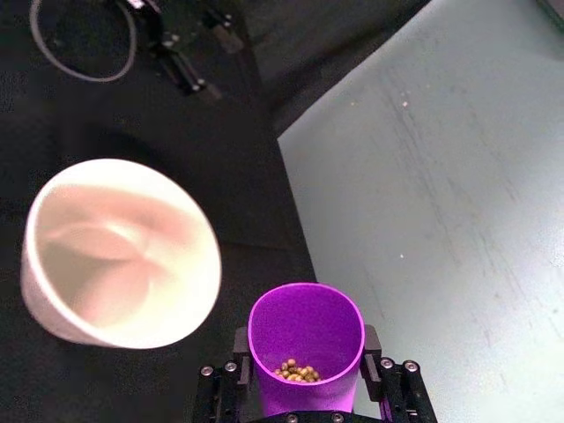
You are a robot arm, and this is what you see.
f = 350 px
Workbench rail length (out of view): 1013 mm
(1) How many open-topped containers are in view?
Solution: Two containers
(2) What's the camera's distance to the bowl at column 53, row 308?
Solution: Around 0.183 m
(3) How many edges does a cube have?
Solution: 12 edges
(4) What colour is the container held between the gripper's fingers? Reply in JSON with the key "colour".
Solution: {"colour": "purple"}
(5) Pixel column 313, row 173 or the cup at column 304, row 327: which one is nearer the camera?
Solution: The cup at column 304, row 327
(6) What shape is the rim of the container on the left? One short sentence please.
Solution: The rim is round.
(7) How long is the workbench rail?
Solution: 1013 mm
(8) How much distance separates the camera from pixel column 471, row 352?
Solution: Around 0.622 m
(9) Not the pixel distance, the real one: how far is pixel column 313, row 173 from the bowl at column 53, row 308?
Solution: Around 0.779 m
